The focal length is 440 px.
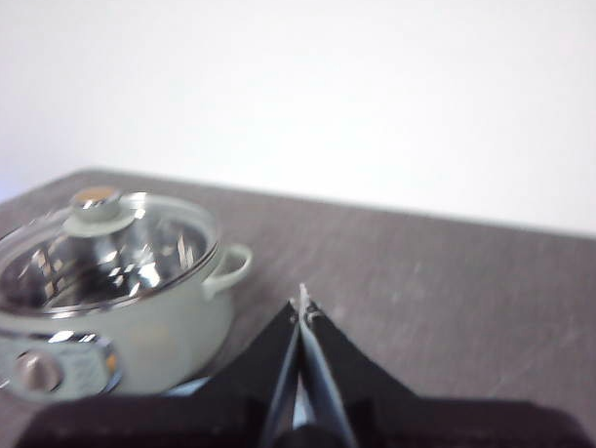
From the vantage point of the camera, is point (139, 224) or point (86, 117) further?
point (86, 117)

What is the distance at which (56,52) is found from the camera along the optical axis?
97.2cm

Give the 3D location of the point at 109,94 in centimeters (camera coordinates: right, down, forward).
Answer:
(-41.4, -28.6, 97.7)

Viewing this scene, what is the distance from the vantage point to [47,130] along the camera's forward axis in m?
1.083

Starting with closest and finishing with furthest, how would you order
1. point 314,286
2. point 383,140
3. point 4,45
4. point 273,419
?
point 273,419 < point 314,286 < point 383,140 < point 4,45

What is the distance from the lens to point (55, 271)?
0.509 metres

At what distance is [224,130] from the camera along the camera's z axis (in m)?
0.914

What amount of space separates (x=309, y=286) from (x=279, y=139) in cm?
36.5

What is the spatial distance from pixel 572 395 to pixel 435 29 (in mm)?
537

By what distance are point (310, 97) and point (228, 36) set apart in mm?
189

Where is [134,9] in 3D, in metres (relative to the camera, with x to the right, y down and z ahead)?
(-0.318, -0.417, 0.863)

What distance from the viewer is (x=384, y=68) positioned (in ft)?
2.425

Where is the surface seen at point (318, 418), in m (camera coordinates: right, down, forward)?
(0.005, 0.044, 0.099)

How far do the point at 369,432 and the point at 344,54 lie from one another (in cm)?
76.8

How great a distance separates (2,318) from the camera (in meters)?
0.372

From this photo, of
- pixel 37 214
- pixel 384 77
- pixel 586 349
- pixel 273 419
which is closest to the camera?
pixel 273 419

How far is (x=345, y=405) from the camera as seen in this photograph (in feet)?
0.243

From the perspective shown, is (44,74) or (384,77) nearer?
(384,77)

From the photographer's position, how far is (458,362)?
48.2 cm

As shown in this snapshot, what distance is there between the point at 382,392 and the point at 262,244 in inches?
25.89

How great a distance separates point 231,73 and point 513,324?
649 millimetres

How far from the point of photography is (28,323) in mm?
366

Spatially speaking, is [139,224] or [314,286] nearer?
[139,224]
